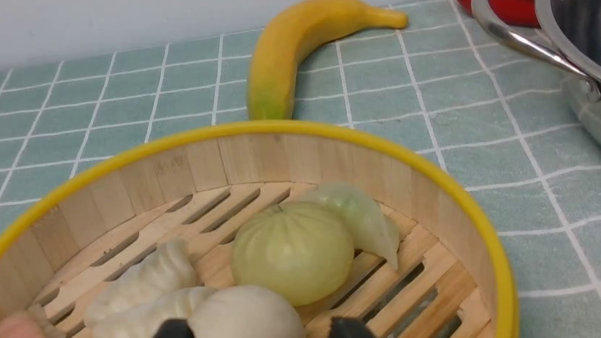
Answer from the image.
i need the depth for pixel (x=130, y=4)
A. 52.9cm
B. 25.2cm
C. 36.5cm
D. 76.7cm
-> A
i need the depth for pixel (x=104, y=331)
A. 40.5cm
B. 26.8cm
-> B
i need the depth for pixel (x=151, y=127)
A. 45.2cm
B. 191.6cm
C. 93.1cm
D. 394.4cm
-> A
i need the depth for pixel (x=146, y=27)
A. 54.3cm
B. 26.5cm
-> A
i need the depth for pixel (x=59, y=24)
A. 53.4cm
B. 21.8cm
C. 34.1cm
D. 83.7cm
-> A
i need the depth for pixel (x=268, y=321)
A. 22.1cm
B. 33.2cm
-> A
